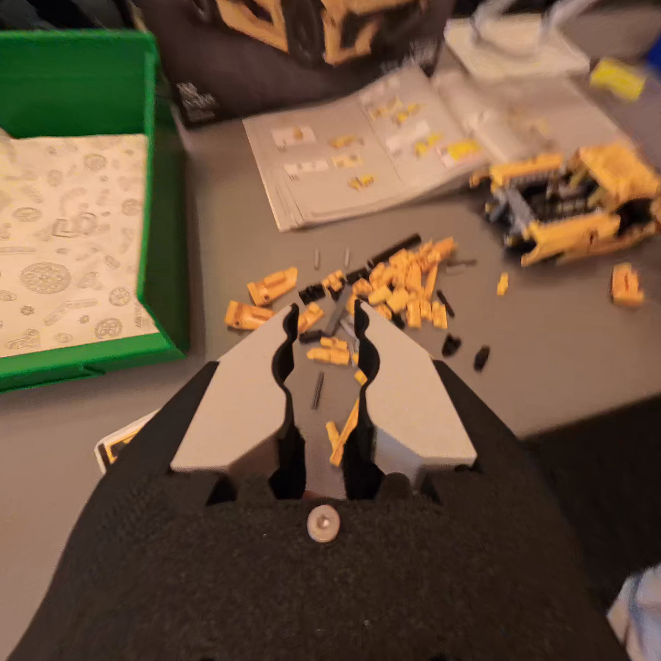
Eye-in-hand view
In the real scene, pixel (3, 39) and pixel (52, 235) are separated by 16.6cm, point to point.
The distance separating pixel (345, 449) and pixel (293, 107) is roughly 44.2cm.
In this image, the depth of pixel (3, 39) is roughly 23.8cm.
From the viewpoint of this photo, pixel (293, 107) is 38.5cm away.
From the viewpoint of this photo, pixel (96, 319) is 23.3cm away.
